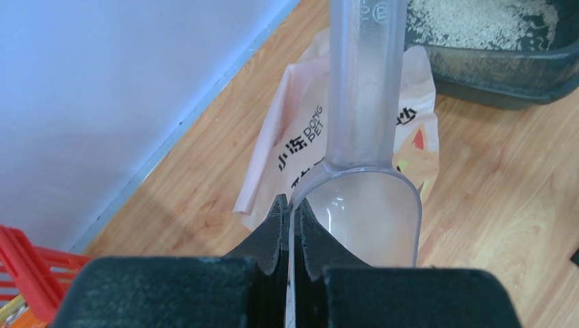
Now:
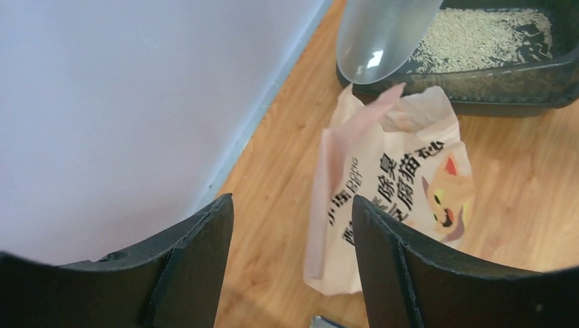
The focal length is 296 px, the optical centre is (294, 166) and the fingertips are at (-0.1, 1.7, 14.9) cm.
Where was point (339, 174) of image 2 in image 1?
[293, 116]
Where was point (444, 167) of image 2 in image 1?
[413, 138]
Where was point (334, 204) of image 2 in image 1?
[287, 149]
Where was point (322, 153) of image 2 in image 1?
[280, 89]
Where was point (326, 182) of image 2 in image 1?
[275, 120]
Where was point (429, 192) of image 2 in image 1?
[393, 161]
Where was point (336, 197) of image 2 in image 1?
[291, 143]
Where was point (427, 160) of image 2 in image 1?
[396, 127]
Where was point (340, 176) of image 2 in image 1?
[293, 118]
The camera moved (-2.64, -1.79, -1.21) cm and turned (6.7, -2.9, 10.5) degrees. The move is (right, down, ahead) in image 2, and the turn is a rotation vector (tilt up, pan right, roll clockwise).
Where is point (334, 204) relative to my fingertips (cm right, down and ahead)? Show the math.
Same point in image 1: (287, 149)
Lens distortion: small
Corrected for the turn = (287, 149) rotated by (-6.7, 2.9, -10.5) degrees = (302, 184)
Disparity in x = 302 - 334 = -32 px
Pixels from centre = 302 - 294 = 8 px
Depth = (focal length × move right - pixels from centre × move ahead) / disparity = (296 × (-2.64) - 8 × (-1.21)) / (-32) = (-781.44 - (-9.68)) / (-32) = -771.76 / (-32) = 24.1 cm
Right of the camera = (x - centre x) × depth / focal length = (334 - 294) × 24.1 / 296 = 3.3 cm
Down from the camera = (y - centre y) × depth / focal length = (204 - 166) × 24.1 / 296 = 3.1 cm
Offset = (right, down, depth) - fingertips = (3.3, 3.1, 24.1) - (-0.1, 1.7, 14.9) = (3.4, 1.4, 9.2) cm
Is that point where the fingertips would close? no
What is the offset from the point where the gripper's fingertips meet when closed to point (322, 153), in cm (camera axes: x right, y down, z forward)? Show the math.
Same point in image 1: (280, 89)
Lens distortion: small
Corrected for the turn = (280, 89) rotated by (-6.7, 2.9, -10.5) degrees = (285, 127)
Disparity in x = 285 - 322 = -37 px
Pixels from centre = 285 - 294 = -9 px
Depth = (focal length × move right - pixels from centre × move ahead) / disparity = (296 × (-2.64) - (-9) × (-1.21)) / (-37) = (-781.44 - 10.89) / (-37) = -792.33 / (-37) = 21.4 cm
Right of the camera = (x - centre x) × depth / focal length = (322 - 294) × 21.4 / 296 = 2.0 cm
Down from the camera = (y - centre y) × depth / focal length = (153 - 166) × 21.4 / 296 = -0.9 cm
Offset = (right, down, depth) - fingertips = (2.0, -0.9, 21.4) - (-0.1, 1.7, 14.9) = (2.1, -2.6, 6.5) cm
Is that point where the fingertips would close? no
